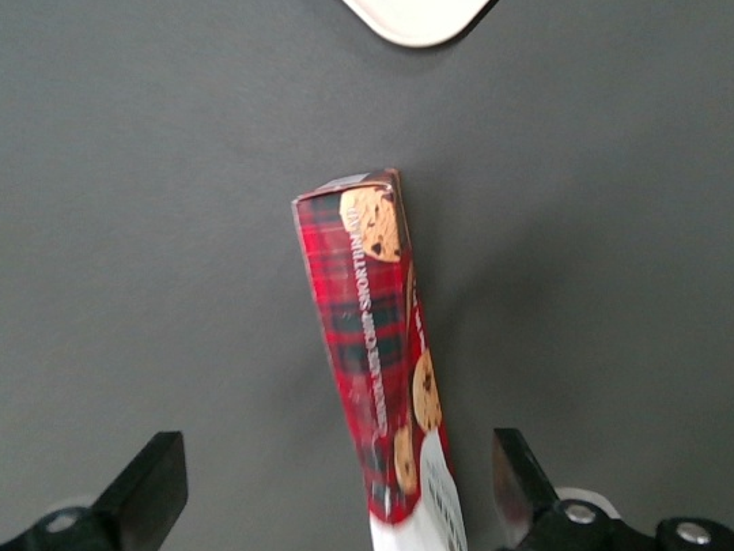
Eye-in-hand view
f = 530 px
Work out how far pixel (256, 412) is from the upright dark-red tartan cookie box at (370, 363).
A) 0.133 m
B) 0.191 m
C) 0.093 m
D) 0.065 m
A
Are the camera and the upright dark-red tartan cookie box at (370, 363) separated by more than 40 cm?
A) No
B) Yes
A
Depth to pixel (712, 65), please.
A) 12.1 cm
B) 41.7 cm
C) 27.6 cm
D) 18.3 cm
C
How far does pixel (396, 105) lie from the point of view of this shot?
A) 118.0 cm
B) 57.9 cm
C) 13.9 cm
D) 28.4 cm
D
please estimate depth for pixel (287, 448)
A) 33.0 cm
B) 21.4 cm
A
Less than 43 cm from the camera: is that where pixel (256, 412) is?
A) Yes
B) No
A
